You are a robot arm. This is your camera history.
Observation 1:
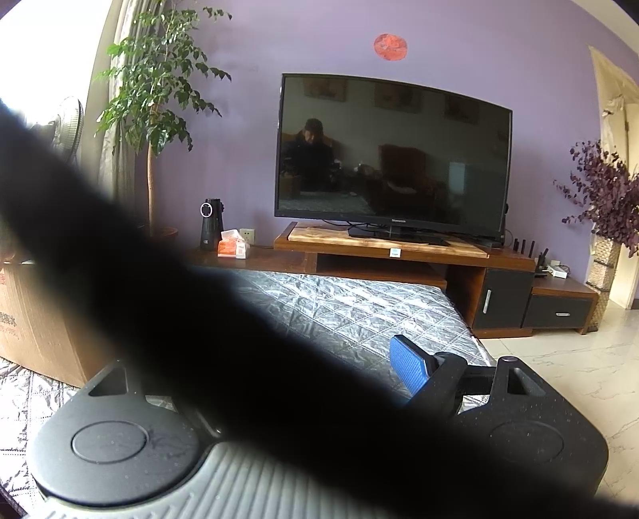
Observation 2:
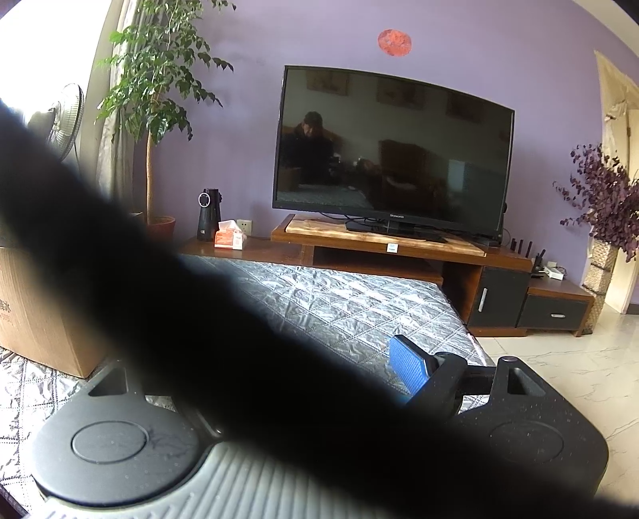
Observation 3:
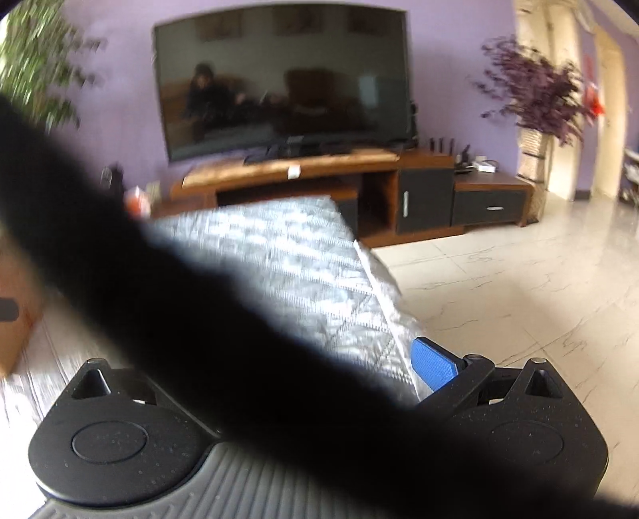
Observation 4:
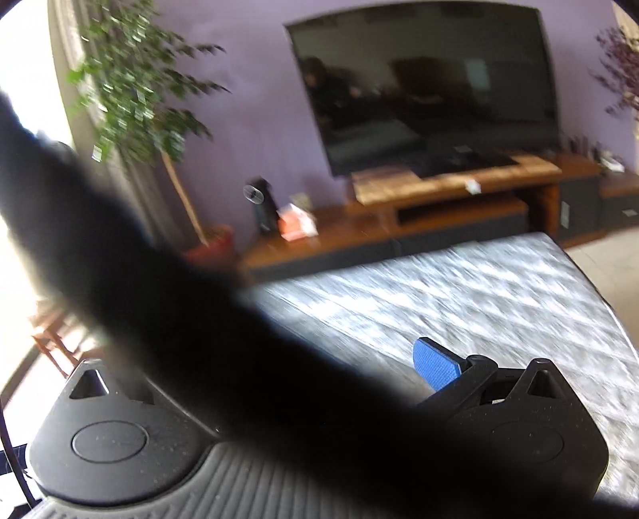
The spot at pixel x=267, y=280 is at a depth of 111.3 cm.
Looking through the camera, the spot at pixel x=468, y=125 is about 89.7 cm away.
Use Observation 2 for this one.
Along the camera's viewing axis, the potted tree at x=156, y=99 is 99.6 cm out.
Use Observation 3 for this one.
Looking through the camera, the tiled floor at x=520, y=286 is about 91.2 cm away.
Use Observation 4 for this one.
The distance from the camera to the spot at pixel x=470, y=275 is 48.4 cm.
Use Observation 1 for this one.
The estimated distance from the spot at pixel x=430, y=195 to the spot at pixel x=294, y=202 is 56.9 cm.
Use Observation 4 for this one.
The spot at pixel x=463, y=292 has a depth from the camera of 45.8 cm.
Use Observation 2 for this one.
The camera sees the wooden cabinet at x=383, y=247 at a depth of 108.0 cm.
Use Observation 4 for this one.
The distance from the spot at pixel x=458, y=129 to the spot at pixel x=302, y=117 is 65.9 cm.
